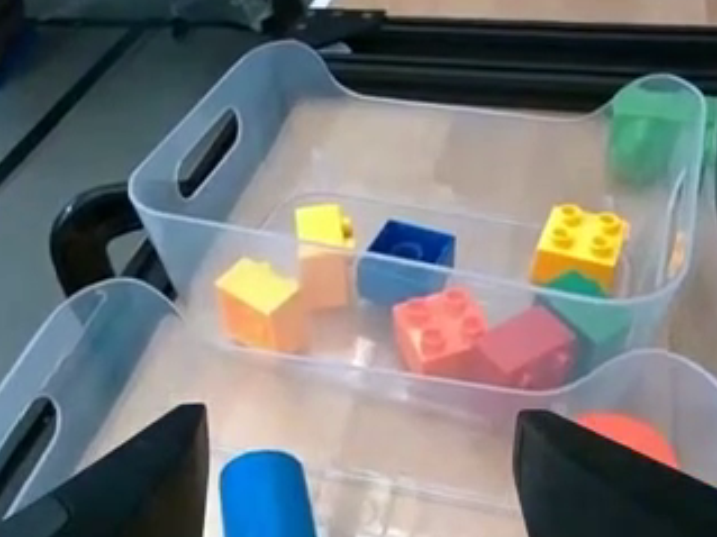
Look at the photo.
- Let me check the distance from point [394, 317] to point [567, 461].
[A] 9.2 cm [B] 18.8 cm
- B
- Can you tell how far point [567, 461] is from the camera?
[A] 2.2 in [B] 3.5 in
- B
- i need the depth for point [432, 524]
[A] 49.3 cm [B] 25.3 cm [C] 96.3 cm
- B
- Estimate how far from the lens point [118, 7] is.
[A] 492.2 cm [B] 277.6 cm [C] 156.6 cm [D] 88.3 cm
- B
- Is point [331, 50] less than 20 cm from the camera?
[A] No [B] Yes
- A
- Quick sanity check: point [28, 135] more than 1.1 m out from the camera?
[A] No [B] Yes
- B
